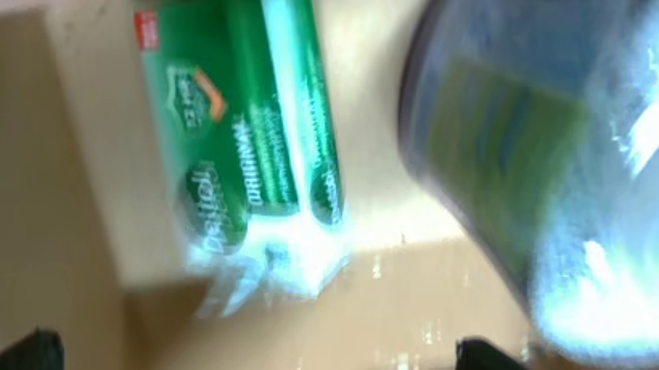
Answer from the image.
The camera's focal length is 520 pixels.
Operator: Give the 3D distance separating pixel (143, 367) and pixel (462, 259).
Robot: Roughly 14.0 centimeters
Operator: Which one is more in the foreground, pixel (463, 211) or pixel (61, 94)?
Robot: Pixel (463, 211)
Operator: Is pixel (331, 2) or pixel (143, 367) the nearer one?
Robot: Pixel (331, 2)
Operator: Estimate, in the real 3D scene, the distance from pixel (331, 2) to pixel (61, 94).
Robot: Roughly 9.7 centimeters
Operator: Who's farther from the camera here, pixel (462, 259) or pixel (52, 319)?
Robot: Pixel (462, 259)
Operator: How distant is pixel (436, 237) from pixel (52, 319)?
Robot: Roughly 14.6 centimeters
